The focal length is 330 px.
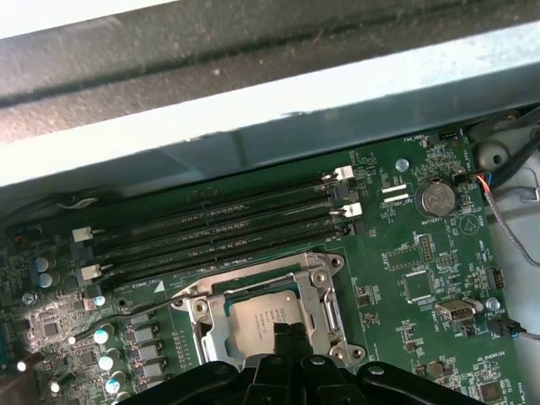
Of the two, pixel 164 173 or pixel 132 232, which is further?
pixel 132 232

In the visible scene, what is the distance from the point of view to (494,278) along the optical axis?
196 millimetres

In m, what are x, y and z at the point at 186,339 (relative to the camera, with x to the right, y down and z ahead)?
(-0.049, 0.077, 0.193)

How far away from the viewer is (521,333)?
0.182 m

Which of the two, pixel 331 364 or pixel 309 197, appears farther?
pixel 309 197

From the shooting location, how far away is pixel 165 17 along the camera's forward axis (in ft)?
0.142

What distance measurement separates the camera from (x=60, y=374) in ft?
0.624

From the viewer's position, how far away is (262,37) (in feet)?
0.147

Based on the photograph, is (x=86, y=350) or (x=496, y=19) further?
(x=86, y=350)

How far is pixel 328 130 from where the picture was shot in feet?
0.432

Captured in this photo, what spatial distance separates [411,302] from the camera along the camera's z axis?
0.652 feet

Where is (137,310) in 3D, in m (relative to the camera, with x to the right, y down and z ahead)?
(-0.077, 0.060, 0.191)

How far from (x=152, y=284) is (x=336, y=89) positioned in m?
0.176

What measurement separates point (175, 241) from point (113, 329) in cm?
6.2

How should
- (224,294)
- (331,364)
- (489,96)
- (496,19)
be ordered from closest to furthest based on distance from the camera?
(496,19), (331,364), (489,96), (224,294)

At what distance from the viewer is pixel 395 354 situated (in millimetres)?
198

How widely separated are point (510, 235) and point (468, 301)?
44 mm

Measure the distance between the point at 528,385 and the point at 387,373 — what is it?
0.182 meters

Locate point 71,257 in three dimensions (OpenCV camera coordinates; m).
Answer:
(-0.115, 0.030, 0.191)

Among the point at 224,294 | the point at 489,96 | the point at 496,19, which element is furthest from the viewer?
the point at 224,294

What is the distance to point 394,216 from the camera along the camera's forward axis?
198 mm

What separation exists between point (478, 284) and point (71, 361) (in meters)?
0.245
